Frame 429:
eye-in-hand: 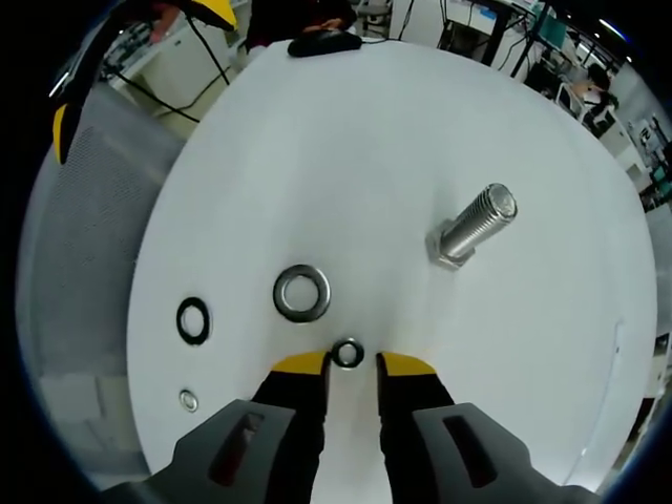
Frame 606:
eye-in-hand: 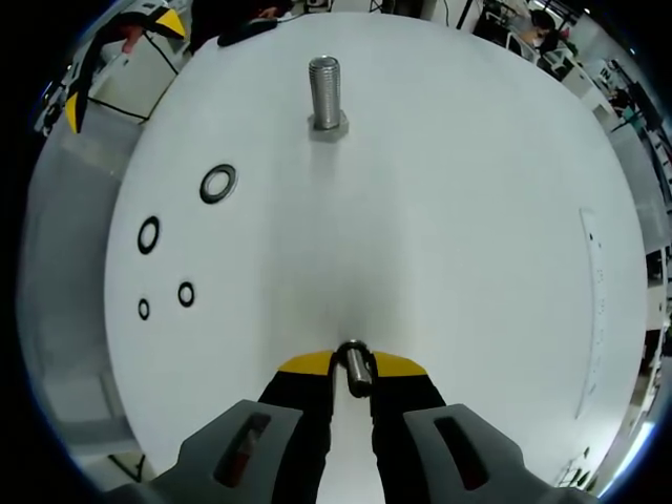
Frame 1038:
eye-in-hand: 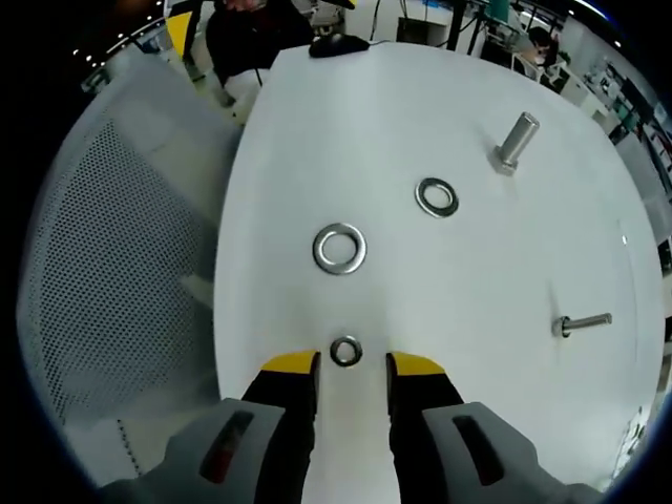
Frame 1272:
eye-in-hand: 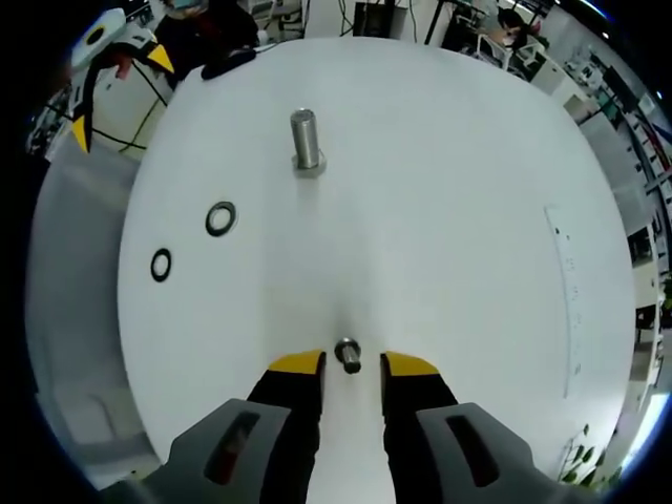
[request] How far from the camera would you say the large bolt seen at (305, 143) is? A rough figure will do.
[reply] 0.16 m
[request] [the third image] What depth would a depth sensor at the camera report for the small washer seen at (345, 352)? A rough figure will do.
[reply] 0.12 m
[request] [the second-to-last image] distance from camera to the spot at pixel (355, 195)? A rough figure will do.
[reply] 0.16 m
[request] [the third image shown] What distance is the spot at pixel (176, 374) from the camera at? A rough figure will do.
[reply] 0.11 m
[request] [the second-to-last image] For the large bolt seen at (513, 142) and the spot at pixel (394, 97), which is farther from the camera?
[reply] The spot at pixel (394, 97)
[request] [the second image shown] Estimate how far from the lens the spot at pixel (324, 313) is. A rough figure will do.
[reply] 0.13 m
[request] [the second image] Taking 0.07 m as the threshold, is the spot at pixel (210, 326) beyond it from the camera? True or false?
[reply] True
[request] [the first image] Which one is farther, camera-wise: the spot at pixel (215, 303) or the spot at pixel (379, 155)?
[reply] The spot at pixel (379, 155)
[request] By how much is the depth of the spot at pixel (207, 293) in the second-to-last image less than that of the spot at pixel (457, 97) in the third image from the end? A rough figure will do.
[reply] 0.03 m
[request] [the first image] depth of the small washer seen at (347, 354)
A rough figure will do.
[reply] 0.12 m
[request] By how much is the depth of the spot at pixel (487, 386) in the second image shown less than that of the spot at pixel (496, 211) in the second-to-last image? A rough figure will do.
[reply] 0.03 m
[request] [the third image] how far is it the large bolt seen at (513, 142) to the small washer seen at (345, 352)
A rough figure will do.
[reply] 0.21 m
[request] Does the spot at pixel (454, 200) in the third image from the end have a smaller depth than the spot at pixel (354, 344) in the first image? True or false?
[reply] False
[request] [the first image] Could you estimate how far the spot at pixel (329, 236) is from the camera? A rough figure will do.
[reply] 0.14 m
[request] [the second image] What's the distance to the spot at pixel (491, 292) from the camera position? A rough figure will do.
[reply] 0.14 m
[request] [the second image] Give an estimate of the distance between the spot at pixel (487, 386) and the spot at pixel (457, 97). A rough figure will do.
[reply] 0.28 m
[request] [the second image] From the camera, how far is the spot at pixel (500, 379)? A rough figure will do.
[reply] 0.12 m
